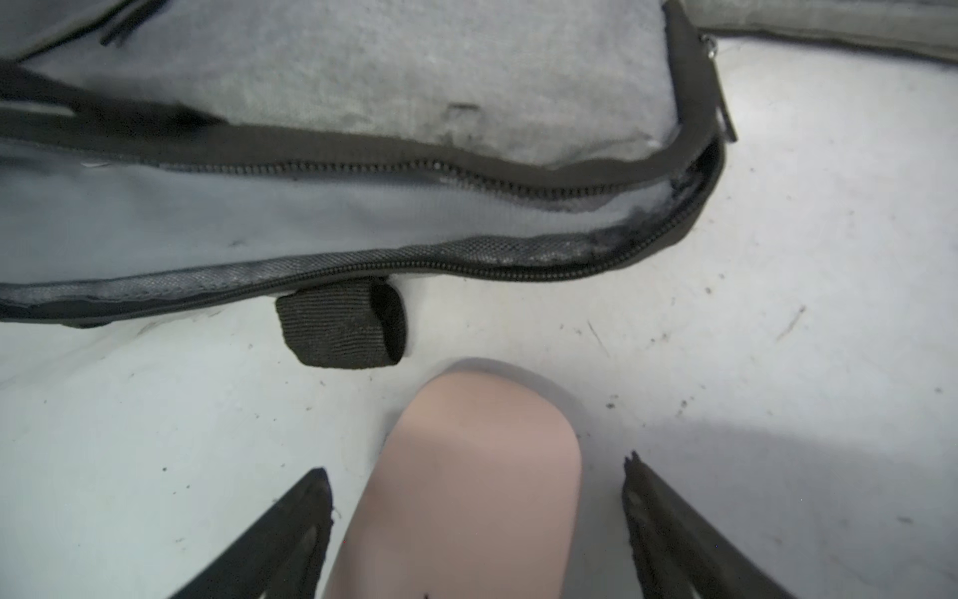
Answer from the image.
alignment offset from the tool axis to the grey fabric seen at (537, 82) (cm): right 2, then up 10
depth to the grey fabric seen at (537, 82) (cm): 9
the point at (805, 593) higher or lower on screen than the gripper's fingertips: lower
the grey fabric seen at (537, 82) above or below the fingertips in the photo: above
